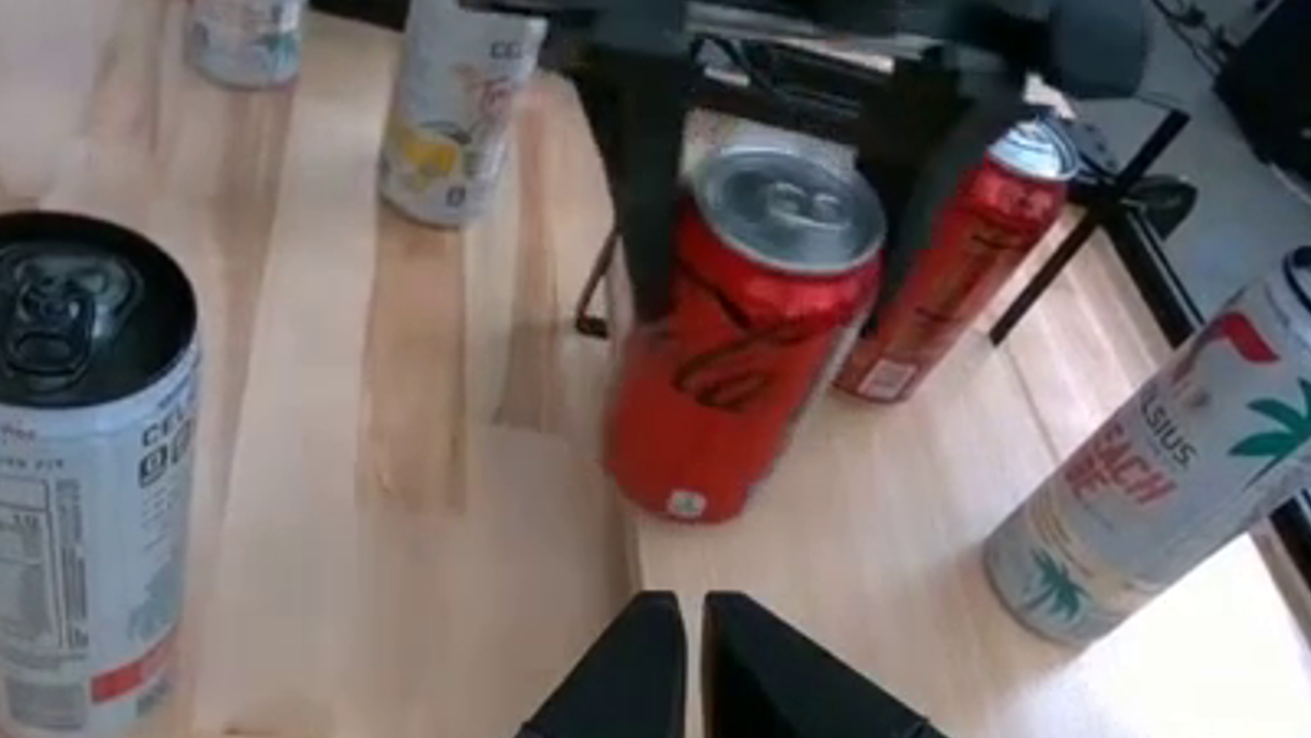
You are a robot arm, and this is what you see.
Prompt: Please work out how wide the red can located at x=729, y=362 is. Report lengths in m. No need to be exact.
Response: 0.05 meters.

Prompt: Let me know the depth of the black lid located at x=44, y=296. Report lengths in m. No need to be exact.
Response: 0.21 meters.

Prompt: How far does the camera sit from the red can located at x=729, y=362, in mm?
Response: 294 millimeters.

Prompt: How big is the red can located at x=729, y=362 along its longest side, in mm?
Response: 116 millimeters.

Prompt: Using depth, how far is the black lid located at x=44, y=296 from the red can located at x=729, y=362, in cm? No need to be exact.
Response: 17 centimeters.

